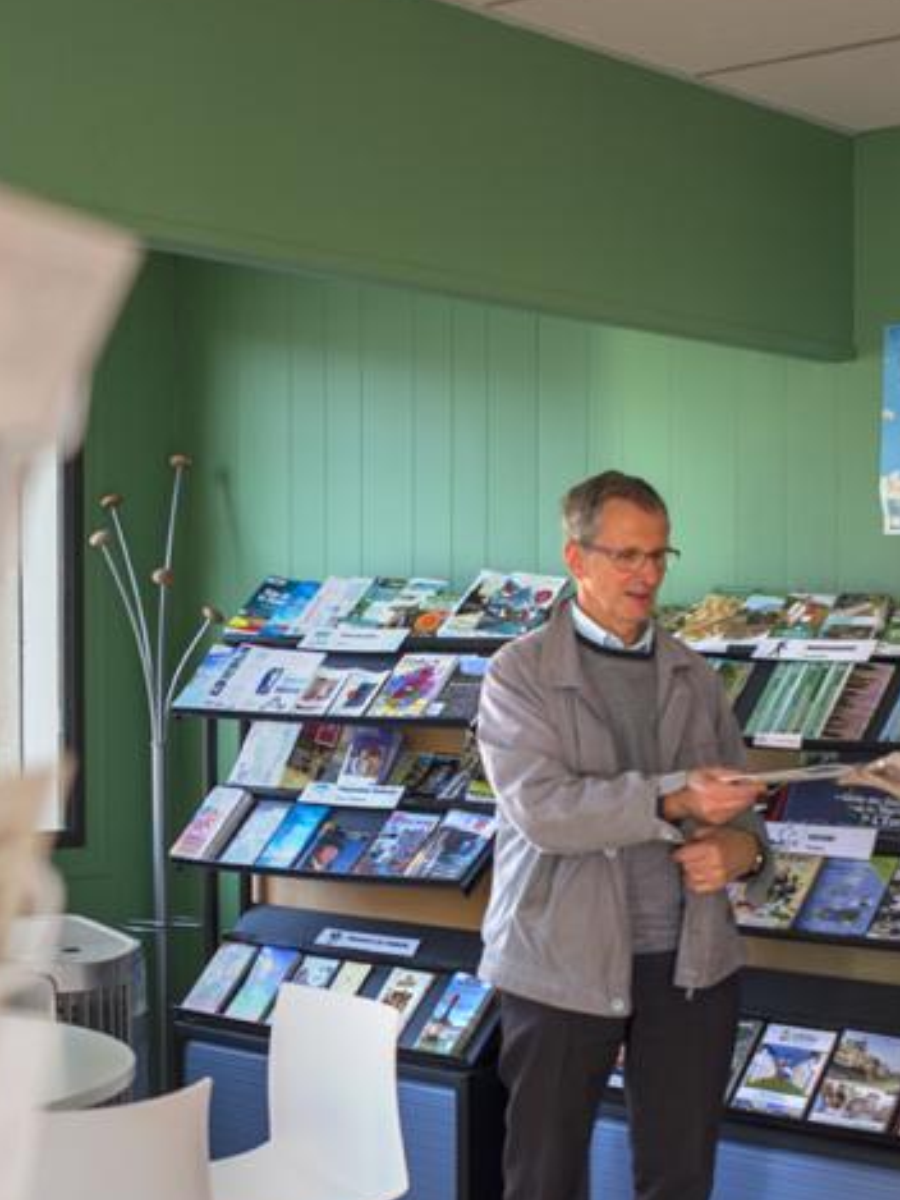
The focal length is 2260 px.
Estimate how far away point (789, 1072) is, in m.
4.789
